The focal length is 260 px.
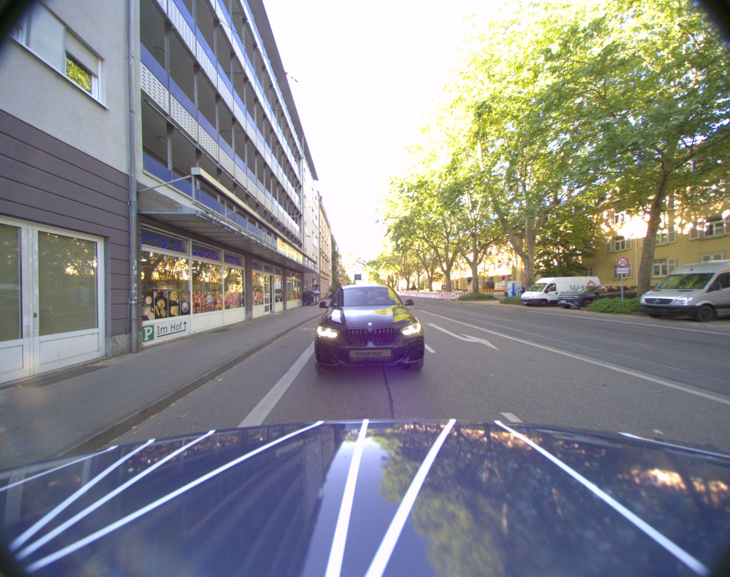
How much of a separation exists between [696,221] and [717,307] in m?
17.0

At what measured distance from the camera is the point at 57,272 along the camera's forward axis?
14.5ft

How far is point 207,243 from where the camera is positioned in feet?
28.4

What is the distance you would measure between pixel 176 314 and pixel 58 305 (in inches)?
111

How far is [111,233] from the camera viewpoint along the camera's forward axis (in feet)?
17.2

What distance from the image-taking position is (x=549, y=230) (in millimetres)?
30693

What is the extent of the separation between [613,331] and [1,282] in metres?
15.0

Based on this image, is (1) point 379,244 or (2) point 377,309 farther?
(1) point 379,244

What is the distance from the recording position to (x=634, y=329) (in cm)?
933

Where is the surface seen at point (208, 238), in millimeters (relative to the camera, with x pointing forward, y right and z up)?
(8135, -5001, 1674)

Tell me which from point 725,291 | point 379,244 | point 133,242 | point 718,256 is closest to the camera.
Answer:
point 133,242

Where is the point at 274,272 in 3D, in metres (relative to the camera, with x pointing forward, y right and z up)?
(16.30, -5.82, 1.18)

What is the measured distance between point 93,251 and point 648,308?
19983 millimetres

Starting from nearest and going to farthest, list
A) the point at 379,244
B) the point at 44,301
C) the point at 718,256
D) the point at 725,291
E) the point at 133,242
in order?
the point at 44,301 → the point at 133,242 → the point at 725,291 → the point at 718,256 → the point at 379,244

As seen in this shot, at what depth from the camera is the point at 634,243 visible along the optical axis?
25644 mm

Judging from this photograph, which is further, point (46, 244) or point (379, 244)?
point (379, 244)

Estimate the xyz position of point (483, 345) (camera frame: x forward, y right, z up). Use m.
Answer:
(7.25, 3.30, -1.53)

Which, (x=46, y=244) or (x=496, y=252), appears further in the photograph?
(x=496, y=252)

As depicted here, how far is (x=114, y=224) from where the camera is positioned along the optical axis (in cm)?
532

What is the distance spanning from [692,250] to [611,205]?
27.7 ft

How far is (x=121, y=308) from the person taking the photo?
5.47 meters

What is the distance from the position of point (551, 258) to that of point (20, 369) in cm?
4101

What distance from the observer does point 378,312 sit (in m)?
5.40
